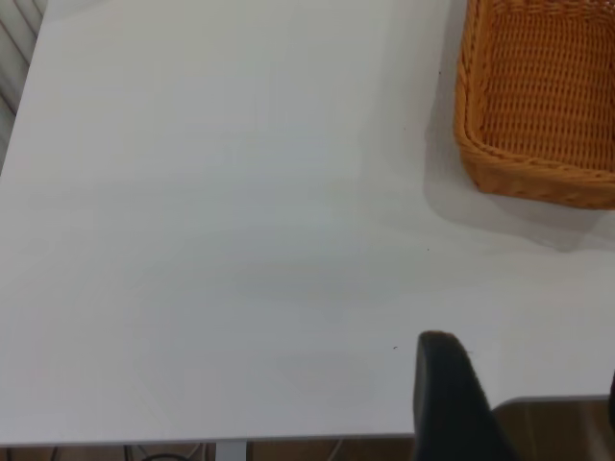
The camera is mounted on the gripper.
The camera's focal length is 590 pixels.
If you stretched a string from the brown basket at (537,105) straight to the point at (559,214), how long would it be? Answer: It comes to 11.6 centimeters.
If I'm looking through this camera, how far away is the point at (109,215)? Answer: Approximately 53.8 centimeters.
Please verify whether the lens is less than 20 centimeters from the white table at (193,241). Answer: No
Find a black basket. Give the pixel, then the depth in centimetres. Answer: I don't see the black basket anywhere in the frame.
